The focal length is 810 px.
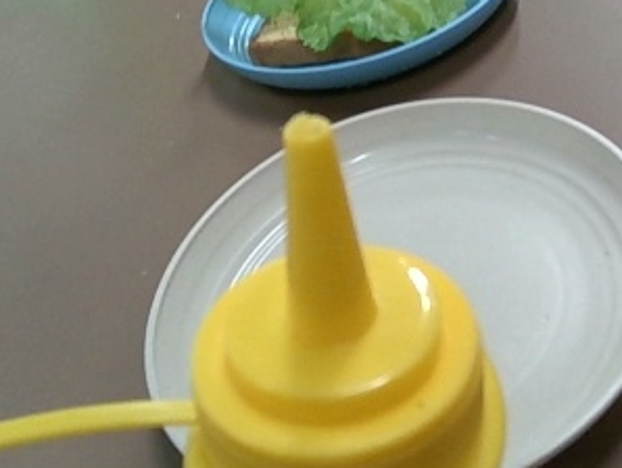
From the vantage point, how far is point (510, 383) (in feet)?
0.890

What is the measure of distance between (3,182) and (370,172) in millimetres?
232

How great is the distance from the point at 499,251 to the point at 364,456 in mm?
231

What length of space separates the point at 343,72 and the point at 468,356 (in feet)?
1.085

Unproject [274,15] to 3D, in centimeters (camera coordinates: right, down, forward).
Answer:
(-2.1, -12.8, 47.6)

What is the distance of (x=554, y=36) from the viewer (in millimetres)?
421

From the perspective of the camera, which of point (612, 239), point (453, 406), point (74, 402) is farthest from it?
point (74, 402)

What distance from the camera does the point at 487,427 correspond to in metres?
0.109

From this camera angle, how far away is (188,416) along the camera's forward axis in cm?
17.9

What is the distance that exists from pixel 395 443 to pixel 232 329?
26 millimetres

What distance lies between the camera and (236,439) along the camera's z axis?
0.099m

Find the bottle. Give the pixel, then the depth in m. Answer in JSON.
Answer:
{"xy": [347, 395], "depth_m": 0.096}

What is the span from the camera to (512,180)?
33.6 centimetres

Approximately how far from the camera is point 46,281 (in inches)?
16.11

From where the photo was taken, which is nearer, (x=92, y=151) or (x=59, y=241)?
(x=59, y=241)

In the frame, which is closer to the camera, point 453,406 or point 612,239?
point 453,406

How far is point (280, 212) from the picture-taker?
0.368 metres

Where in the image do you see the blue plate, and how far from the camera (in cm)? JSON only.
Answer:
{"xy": [464, 21], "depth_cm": 41.2}

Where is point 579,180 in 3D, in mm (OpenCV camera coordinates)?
(109, -21, 317)
